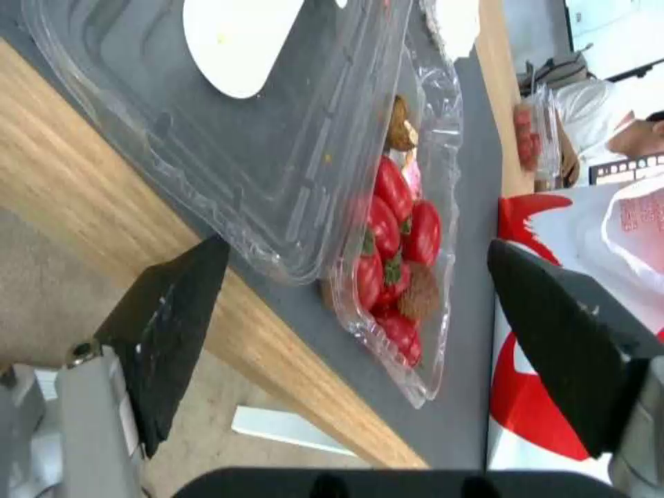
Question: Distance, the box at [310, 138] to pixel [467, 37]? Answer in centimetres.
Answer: About 23.0 cm, straight-line.

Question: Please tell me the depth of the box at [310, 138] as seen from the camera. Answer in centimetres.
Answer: I'd say 16.6 cm.

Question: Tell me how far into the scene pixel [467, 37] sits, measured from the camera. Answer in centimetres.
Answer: Approximately 31.4 cm.

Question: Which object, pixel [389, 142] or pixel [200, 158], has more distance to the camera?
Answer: Probably pixel [389, 142].

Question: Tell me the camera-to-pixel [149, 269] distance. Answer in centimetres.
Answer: About 9.4 cm.

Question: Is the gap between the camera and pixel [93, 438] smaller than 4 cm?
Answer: No

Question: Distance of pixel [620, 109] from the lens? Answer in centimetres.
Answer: Around 177.8 cm.

